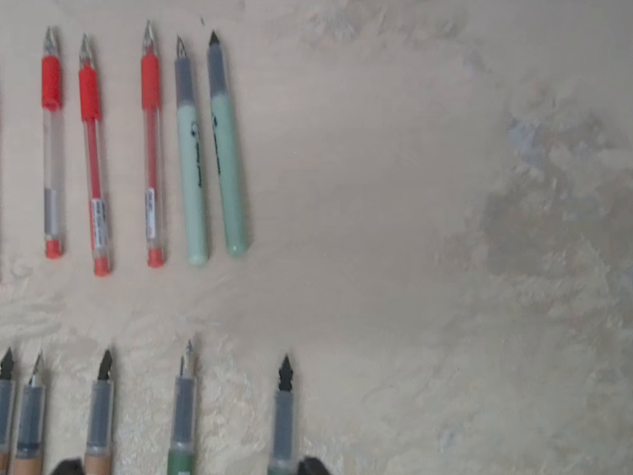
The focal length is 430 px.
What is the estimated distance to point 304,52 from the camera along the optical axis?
0.836ft

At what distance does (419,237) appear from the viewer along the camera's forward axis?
23.5 cm

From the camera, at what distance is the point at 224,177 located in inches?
8.64

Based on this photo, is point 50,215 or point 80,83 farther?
point 80,83

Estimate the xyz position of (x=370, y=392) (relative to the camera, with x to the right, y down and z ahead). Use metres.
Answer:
(0.021, 0.066, 0.212)

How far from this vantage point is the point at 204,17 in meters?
0.254

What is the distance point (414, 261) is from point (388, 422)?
0.071 meters

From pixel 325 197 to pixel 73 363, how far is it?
0.150m

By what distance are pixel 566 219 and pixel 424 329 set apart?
0.084 meters

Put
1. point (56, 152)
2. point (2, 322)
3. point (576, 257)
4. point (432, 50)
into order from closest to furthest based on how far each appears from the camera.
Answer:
point (2, 322), point (56, 152), point (576, 257), point (432, 50)

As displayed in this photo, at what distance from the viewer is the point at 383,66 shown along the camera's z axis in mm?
258

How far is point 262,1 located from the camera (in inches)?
10.28

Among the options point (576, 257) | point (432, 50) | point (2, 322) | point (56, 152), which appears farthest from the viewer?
point (432, 50)

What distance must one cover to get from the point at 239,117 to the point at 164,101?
0.044 m

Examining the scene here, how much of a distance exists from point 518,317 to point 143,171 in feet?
0.627

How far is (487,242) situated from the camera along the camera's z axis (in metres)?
0.239

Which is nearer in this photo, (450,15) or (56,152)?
(56,152)

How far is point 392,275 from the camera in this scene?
0.748ft

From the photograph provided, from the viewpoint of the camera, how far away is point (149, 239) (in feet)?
0.679

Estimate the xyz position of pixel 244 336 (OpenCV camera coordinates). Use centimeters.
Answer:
(-3.6, 4.5, 21.0)

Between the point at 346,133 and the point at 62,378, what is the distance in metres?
0.188

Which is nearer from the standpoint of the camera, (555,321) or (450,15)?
(555,321)

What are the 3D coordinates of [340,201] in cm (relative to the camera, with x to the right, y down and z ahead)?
(0.9, -1.7, 23.4)
